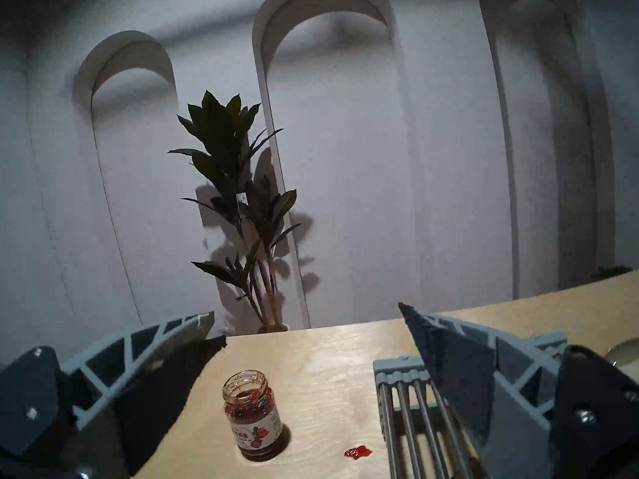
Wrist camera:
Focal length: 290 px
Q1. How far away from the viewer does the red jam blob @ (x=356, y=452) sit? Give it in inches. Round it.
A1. 11 inches

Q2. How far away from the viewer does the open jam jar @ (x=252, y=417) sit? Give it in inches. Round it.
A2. 11 inches

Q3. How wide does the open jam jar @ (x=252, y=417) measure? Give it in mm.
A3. 53 millimeters

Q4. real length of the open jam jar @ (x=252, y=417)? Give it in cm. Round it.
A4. 10 centimeters

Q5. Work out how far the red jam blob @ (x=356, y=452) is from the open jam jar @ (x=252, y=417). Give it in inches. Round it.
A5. 5 inches

